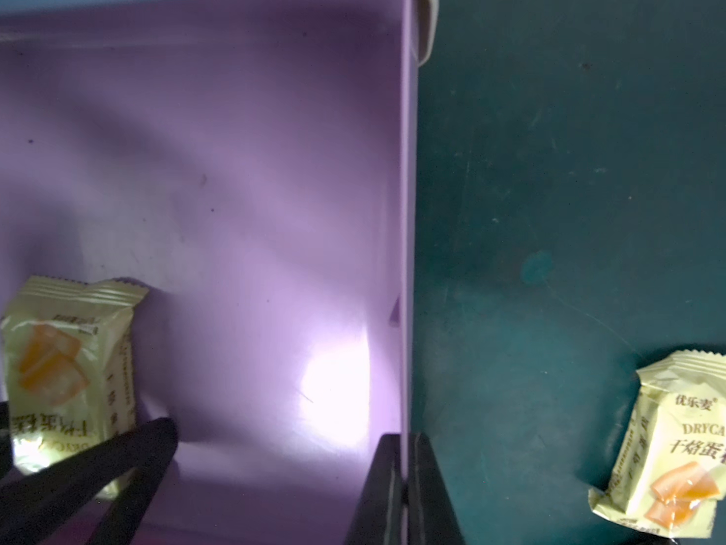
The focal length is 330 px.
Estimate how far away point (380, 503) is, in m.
0.069
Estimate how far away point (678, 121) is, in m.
0.126
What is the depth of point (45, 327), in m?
0.125
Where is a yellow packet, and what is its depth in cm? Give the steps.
Position in the image: (696, 424)
Edge pixels: (647, 532), (718, 354)
Size in pixels = sqrt((718 - 647)**2 + (532 - 354)**2) = 192 px
Real size ~ 8.0 cm
Distance = focal length * real size / size in pixels = 330 * 8.0 / 192 = 13.8 cm
